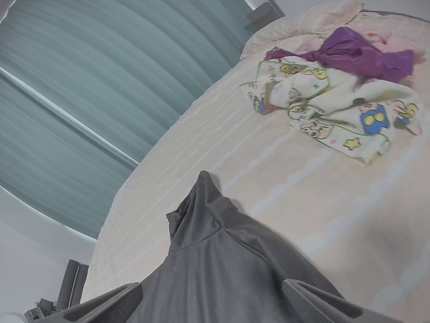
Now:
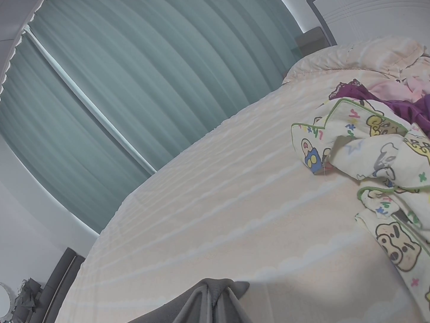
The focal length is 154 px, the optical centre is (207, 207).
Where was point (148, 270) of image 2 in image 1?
[158, 219]
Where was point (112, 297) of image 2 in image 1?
[130, 258]
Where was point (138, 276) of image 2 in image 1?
[150, 229]
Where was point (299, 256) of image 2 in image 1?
[258, 157]
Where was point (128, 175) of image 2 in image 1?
[113, 173]
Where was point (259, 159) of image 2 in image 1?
[226, 119]
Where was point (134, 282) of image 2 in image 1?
[147, 234]
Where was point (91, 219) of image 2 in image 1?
[86, 226]
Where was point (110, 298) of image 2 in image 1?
[128, 260]
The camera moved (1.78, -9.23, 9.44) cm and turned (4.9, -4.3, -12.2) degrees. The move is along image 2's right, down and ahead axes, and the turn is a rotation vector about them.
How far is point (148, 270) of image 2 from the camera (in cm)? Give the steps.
In image 1: (158, 219)
Lens distortion: too large to triangulate
Estimated depth ≈ 30.2 cm
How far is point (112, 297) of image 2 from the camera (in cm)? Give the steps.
In image 1: (130, 258)
Lens distortion: too large to triangulate
Estimated depth ≈ 31.7 cm
